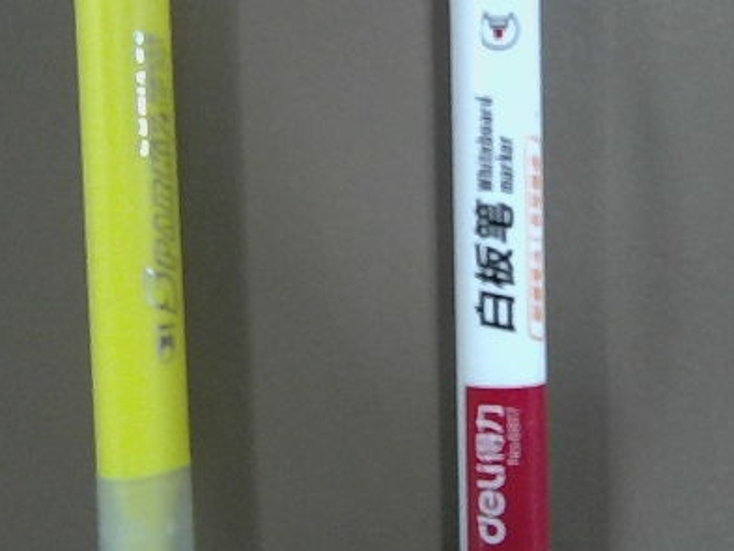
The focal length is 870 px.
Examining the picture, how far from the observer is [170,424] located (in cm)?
15.0

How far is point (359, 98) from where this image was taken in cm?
15.7

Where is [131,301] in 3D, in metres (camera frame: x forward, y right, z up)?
(0.147, -0.038, -0.004)

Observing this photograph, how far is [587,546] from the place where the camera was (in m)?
0.16

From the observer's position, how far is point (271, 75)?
15.8 centimetres

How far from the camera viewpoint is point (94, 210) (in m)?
0.15

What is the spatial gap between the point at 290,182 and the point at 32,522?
0.07m

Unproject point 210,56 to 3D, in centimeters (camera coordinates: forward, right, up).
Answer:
(15.9, -2.8, 4.0)

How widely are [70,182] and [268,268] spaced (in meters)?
0.04

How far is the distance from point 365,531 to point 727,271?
0.263ft

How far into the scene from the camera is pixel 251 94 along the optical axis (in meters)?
0.16

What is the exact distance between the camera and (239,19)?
15.8cm

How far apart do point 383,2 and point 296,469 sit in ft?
0.28

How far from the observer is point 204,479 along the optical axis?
16.0 cm

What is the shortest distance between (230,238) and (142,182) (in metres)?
0.02

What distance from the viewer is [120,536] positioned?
0.15m

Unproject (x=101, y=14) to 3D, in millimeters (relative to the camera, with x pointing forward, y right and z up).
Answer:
(145, -44, 43)

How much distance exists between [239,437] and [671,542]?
79 millimetres
